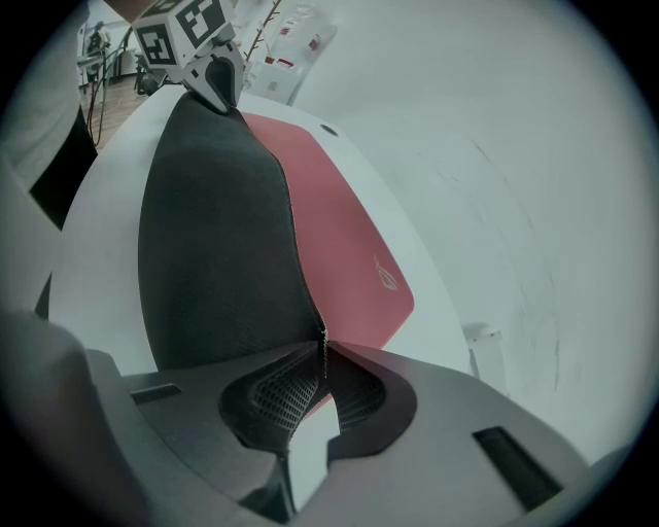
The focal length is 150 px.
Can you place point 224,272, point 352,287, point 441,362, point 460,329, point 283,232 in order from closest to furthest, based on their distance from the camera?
point 224,272 → point 283,232 → point 352,287 → point 441,362 → point 460,329

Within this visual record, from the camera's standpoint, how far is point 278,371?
6.6 centimetres

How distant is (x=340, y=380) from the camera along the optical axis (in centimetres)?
8.6

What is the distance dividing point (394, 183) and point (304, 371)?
641mm

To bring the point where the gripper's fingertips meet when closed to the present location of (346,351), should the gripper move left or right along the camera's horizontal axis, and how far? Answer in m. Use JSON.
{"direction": "right", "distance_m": 0.018}

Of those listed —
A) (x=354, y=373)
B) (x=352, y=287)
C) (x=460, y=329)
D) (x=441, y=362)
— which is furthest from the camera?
(x=460, y=329)

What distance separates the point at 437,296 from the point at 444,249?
26.4cm

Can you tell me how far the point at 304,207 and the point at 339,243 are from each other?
60 mm

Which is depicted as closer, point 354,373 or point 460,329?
point 354,373

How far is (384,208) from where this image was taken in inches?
13.10

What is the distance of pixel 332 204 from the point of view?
0.211 meters

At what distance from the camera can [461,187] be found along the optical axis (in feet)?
1.241

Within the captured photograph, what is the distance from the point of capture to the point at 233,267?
10.8 centimetres

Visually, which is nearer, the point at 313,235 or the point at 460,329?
the point at 313,235

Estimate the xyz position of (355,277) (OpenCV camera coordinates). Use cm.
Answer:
(3.1, 1.7, 17.2)

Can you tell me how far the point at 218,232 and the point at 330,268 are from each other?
107 mm

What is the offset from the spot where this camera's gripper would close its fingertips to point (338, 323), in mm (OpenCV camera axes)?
(16, 2, 26)

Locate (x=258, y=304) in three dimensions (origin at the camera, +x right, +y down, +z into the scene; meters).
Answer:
(-0.051, 0.031, 0.108)

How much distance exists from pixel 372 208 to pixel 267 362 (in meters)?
0.304

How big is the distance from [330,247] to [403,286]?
13.1cm

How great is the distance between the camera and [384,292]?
0.188 m

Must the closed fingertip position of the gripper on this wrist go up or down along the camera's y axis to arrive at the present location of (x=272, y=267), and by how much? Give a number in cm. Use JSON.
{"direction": "up", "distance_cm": 4.9}

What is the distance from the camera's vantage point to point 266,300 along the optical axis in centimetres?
11.2

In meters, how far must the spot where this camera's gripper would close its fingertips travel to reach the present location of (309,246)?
0.085

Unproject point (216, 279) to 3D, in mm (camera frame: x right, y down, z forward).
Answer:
(-82, 12, 101)

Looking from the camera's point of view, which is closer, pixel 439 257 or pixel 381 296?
pixel 381 296

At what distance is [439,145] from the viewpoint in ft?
1.254
